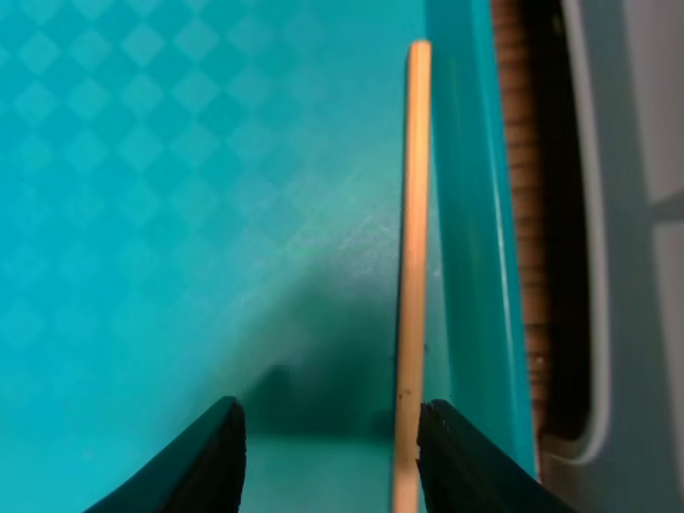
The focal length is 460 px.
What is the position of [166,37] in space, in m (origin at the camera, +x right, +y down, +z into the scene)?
(-0.058, -0.072, 0.149)

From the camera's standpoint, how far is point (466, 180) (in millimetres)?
130

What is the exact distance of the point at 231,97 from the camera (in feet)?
0.48

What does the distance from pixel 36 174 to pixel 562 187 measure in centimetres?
16.4

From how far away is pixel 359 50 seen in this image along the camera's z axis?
5.74 inches

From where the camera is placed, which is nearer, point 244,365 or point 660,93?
point 660,93

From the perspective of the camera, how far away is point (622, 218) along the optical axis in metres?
0.10

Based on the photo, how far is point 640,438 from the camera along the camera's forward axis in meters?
0.09

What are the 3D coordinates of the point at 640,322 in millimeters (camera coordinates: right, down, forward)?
(58, 13, 91)

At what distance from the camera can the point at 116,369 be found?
0.13m

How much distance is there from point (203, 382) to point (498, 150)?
0.345 feet

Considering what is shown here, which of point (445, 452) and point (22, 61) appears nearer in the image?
point (445, 452)

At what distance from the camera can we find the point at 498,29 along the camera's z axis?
147 millimetres

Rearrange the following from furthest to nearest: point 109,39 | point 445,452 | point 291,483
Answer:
point 109,39, point 291,483, point 445,452

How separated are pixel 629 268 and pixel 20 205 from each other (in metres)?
0.17

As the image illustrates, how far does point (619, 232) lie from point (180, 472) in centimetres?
9.3

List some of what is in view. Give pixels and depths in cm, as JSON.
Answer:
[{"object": "chopstick", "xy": [412, 214], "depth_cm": 13.4}]

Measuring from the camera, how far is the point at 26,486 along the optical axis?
13.0 centimetres
